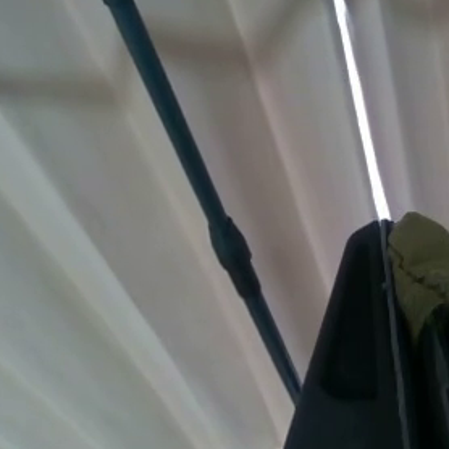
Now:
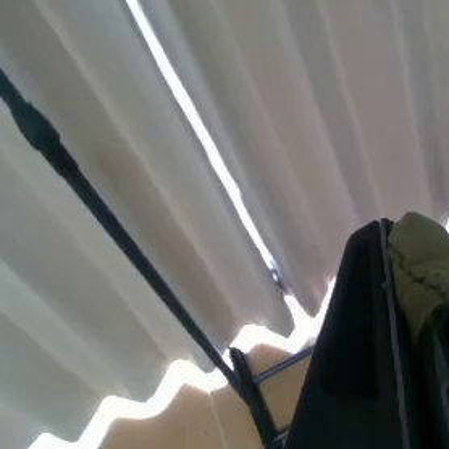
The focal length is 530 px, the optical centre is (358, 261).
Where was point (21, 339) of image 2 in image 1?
[150, 401]
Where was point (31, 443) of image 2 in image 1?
out of view
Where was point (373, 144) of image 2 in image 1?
out of view
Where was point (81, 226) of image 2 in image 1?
[239, 313]
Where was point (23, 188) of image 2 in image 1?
[194, 267]
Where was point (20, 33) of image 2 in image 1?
[235, 118]
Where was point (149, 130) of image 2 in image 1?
[336, 231]
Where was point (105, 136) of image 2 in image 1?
[288, 228]
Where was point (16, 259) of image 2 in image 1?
[168, 334]
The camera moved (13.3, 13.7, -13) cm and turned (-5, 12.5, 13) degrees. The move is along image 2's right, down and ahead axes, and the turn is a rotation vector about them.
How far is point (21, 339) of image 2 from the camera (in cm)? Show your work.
Same point in image 1: (150, 401)
Lens distortion: small
With the camera's turn undone = (150, 401) rotated by (5, -12.5, -13) degrees = (47, 426)
Shift in y = 426 - 339 = 87 px
Pixels from centre = 426 - 261 = 165 px
Depth = (focal length * move down - pixels from centre * move ahead) / shift = (530 * 13.7 - 165 * (-13)) / 87 = (7261 - (-2145)) / 87 = 9406 / 87 = 108.1 cm
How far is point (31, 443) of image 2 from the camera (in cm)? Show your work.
Same point in image 1: out of view, so can't triangulate
Estimated depth ≈ 125.4 cm
